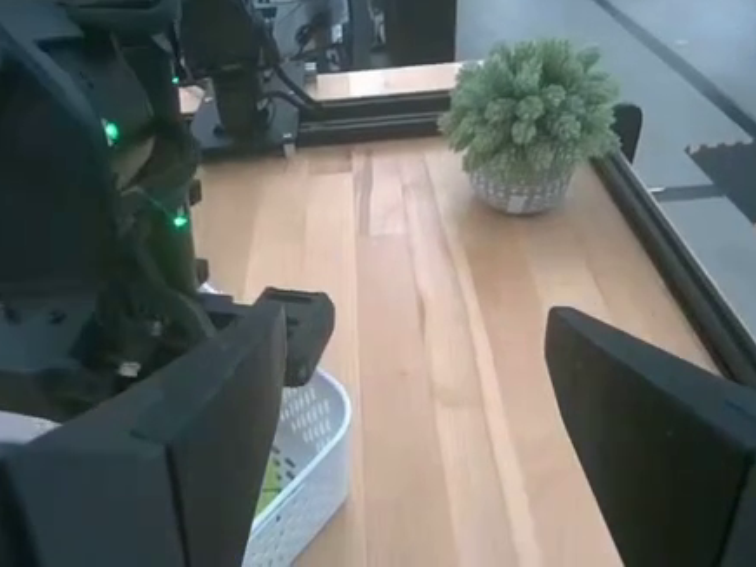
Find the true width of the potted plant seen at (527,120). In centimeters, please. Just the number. 14.0
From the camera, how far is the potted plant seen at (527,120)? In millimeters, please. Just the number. 439
